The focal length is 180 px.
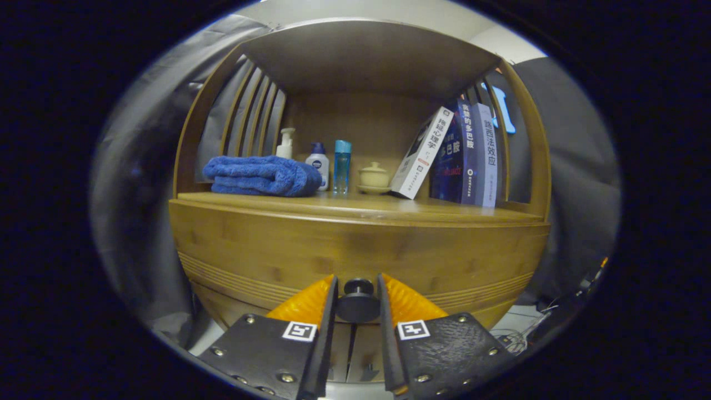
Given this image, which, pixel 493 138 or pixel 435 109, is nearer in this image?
pixel 493 138

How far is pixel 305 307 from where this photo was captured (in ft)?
0.301

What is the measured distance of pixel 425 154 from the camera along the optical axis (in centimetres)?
33.6

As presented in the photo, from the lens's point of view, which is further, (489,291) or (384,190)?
(384,190)

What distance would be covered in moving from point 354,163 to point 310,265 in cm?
41.1

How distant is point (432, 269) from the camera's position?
0.159 m

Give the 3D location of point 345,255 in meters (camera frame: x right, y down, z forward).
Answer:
(-0.013, 0.049, 0.157)

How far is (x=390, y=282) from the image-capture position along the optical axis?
0.439 feet

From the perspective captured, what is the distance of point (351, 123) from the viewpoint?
1.629 ft

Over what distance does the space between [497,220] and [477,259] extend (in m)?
0.056

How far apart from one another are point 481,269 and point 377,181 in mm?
305

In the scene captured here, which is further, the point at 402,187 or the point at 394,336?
the point at 402,187

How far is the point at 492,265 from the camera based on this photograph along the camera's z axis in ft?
0.530

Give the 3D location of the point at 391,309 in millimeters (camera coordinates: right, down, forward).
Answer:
(19, 70, 92)

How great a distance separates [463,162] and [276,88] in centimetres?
54.6

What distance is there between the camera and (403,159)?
49.7 cm

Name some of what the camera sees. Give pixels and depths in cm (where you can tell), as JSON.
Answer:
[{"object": "saucer", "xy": [375, 190], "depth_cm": 41.0}, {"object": "folded blue towel", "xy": [258, 175], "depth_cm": 21.3}, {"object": "slim blue bottle", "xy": [343, 165], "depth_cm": 42.3}, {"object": "round black knob", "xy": [358, 304], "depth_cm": 11.6}, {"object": "small white bottle", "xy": [319, 164]}, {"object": "countertop", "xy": [311, 206], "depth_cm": 16.5}]

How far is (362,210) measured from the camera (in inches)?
6.40
